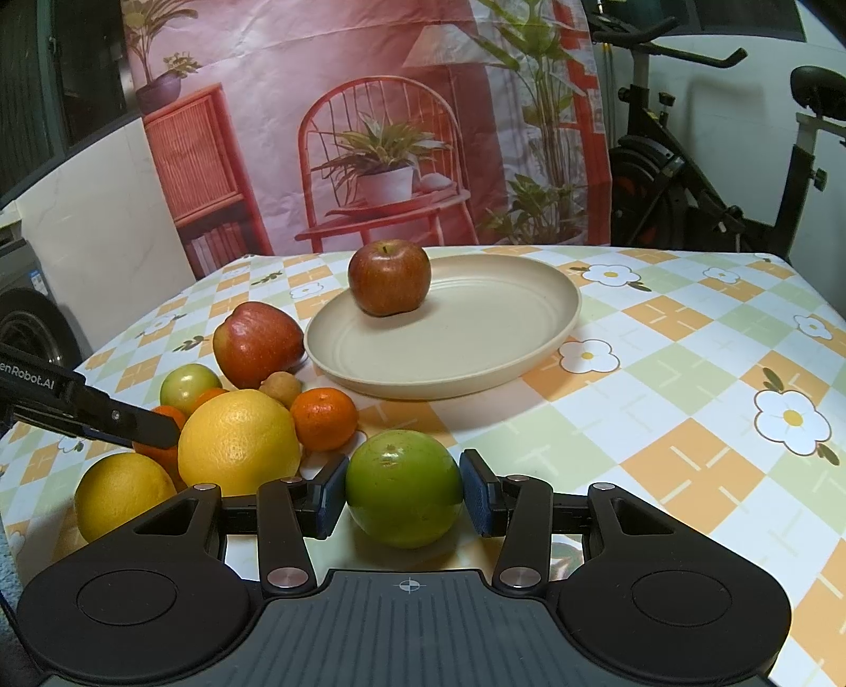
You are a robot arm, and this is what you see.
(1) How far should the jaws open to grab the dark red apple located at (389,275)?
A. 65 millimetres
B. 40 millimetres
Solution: A
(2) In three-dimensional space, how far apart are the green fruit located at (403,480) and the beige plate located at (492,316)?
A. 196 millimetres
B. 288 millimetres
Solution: A
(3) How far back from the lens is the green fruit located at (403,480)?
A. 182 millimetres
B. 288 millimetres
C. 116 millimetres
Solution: C
